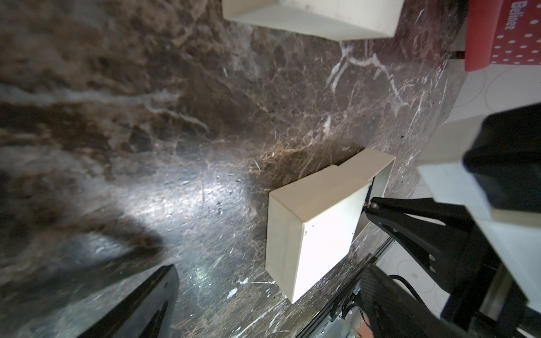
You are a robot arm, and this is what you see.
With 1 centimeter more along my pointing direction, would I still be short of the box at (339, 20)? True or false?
True.
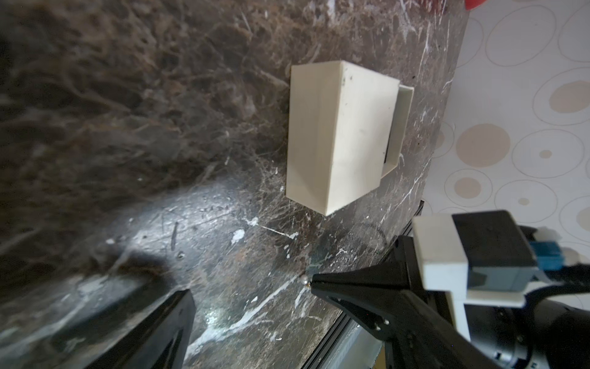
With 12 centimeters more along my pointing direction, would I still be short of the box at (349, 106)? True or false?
False.
